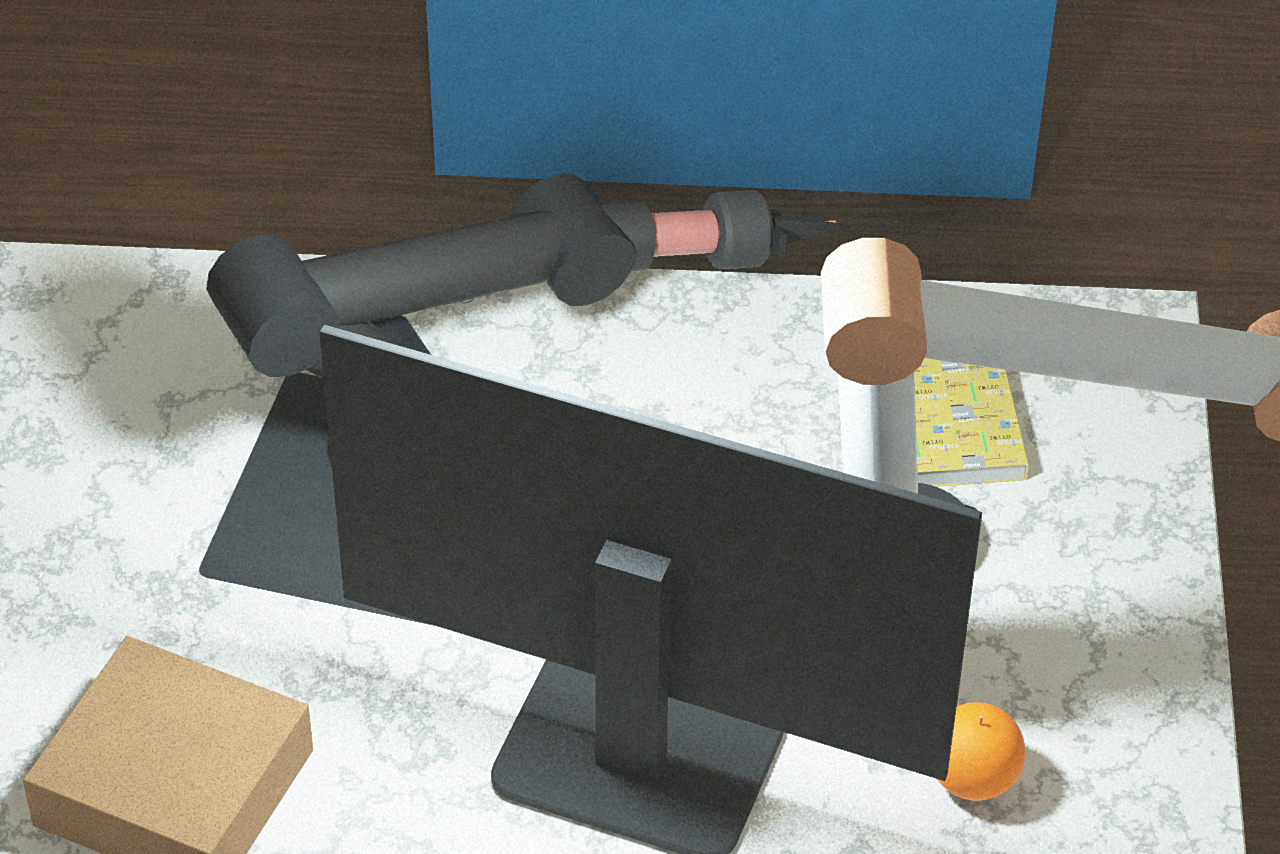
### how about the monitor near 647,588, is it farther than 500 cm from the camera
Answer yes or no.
no

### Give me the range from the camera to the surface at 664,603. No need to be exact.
About 263 cm from the camera.

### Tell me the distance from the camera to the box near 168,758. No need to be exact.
It's roughly 274 cm from the lens.

